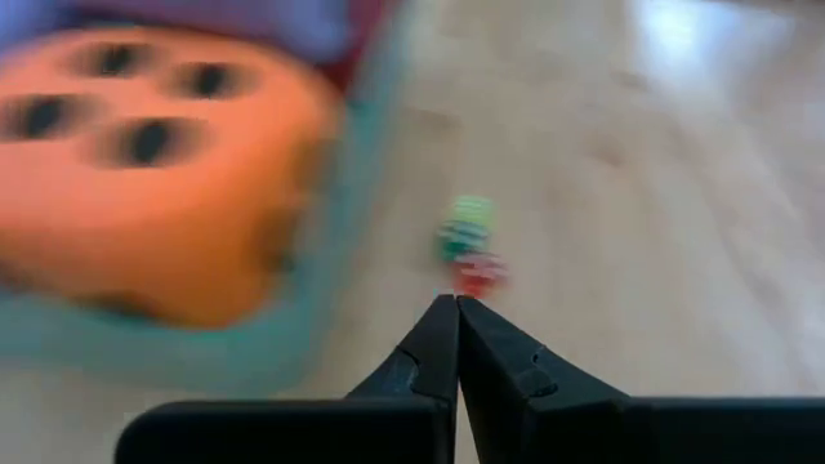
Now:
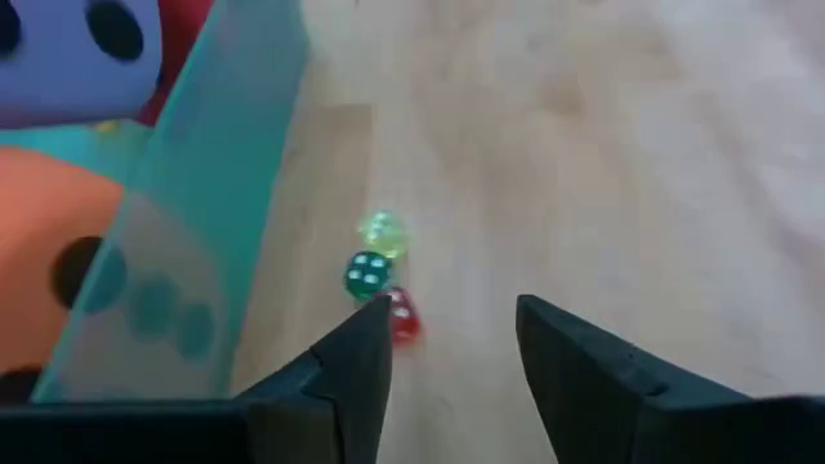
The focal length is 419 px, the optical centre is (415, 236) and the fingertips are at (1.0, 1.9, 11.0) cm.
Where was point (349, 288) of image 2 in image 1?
[445, 248]
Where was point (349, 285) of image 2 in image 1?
[446, 246]
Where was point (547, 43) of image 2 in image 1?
[596, 108]
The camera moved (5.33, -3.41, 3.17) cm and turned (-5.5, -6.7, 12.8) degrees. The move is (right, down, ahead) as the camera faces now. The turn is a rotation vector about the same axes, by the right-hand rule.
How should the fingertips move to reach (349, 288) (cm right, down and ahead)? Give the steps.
In image 1: (445, 248)
Lens distortion: small
Corrected for the turn = (445, 248) rotated by (5.5, 6.7, -12.8) degrees = (492, 195)
Shift in x = 492 − 349 = 143 px
Pixels from centre = 492 − 415 = 77 px
Depth = (focal length × move right − pixels from centre × move ahead) ÷ shift = (419 × 5.33 − 77 × 3.17) ÷ 143 = (2233.27 − 244.09) ÷ 143 = 1989.18 ÷ 143 = 13.9 cm
Right of the camera = (x − centre x) × depth ÷ focal length = (349 − 415) × 13.9 ÷ 419 = -2.2 cm
Down from the camera = (y − centre y) × depth ÷ focal length = (288 − 236) × 13.9 ÷ 419 = 1.7 cm
From the fingertips = (right, down, depth) − fingertips = (-2.2, 1.7, 13.9) − (1.0, 1.9, 11.0) = (-3.2, -0.2, 2.9) cm
Would the fingertips close on that exact spot? no
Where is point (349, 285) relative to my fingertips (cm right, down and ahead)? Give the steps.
In image 1: (446, 246)
Lens distortion: small
Corrected for the turn = (446, 246) rotated by (5.5, 6.7, -12.8) degrees = (493, 193)
Shift in x = 493 − 349 = 144 px
Pixels from centre = 493 − 415 = 78 px
Depth = (focal length × move right − pixels from centre × move ahead) ÷ shift = (419 × 5.33 − 78 × 3.17) ÷ 144 = (2233.27 − 247.26) ÷ 144 = 1986.01 ÷ 144 = 13.8 cm
Right of the camera = (x − centre x) × depth ÷ focal length = (349 − 415) × 13.8 ÷ 419 = -2.2 cm
Down from the camera = (y − centre y) × depth ÷ focal length = (285 − 236) × 13.8 ÷ 419 = 1.6 cm
From the fingertips = (right, down, depth) − fingertips = (-2.2, 1.6, 13.8) − (1.0, 1.9, 11.0) = (-3.2, -0.3, 2.8) cm
Would the fingertips close on that exact spot? no
